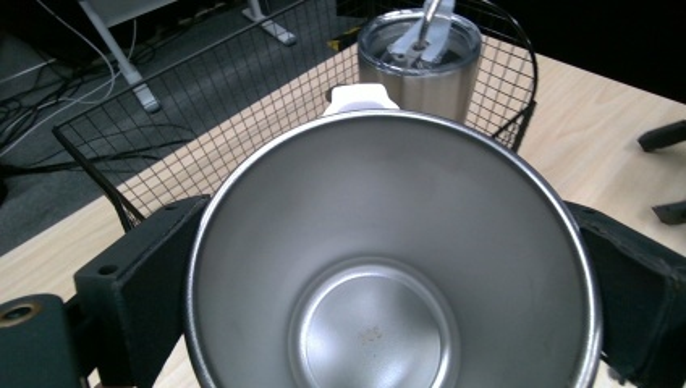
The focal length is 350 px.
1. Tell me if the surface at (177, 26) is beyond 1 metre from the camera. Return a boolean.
True
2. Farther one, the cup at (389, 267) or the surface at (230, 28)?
The surface at (230, 28) is the more distant one.
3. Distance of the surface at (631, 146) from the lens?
Around 0.39 metres.
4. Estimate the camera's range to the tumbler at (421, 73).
I'd estimate 0.22 metres.
